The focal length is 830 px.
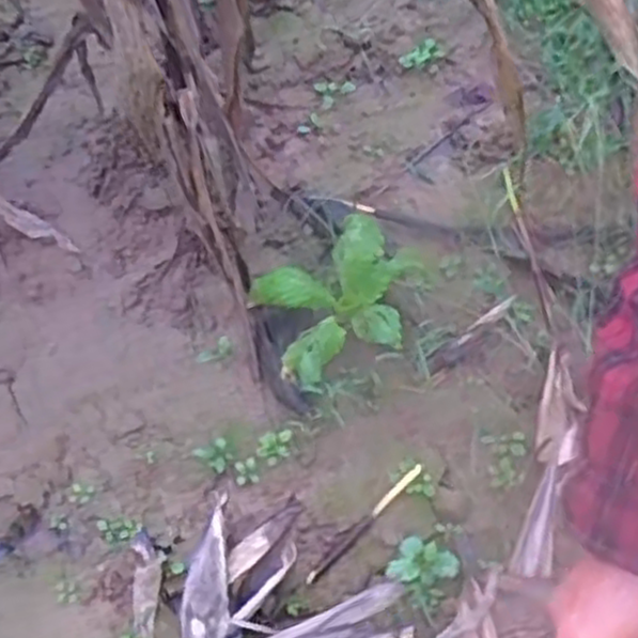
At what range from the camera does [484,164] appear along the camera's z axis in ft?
5.08

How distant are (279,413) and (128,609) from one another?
344 mm

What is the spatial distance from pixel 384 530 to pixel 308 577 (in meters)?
0.12

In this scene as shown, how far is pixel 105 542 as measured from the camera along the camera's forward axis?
1193mm

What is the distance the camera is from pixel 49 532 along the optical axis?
4.057 feet

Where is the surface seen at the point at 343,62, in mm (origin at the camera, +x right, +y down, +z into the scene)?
(51, -532, 1705)

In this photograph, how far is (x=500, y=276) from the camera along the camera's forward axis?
1.40 m

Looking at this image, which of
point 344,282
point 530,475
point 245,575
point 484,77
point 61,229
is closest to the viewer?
point 245,575

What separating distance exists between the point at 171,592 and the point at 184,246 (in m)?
0.58

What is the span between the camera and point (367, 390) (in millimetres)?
1293

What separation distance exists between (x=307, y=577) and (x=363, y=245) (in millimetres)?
548

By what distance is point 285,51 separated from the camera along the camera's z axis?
67.29 inches

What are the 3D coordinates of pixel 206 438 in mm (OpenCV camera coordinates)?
(-175, 186, 1296)

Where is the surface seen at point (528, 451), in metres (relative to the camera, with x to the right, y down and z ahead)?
(0.305, 0.193, 1.208)

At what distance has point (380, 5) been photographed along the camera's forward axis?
1740 millimetres

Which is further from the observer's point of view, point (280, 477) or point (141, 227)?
point (141, 227)

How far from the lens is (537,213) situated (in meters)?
1.47

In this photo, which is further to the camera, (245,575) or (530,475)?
(530,475)

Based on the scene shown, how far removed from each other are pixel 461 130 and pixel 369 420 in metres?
0.64

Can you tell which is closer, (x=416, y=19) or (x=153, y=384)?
(x=153, y=384)

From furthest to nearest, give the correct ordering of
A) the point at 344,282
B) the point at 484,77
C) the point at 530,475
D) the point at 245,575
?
the point at 484,77, the point at 344,282, the point at 530,475, the point at 245,575

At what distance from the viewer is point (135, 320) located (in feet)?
4.67

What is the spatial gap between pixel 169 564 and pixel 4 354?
19.10 inches
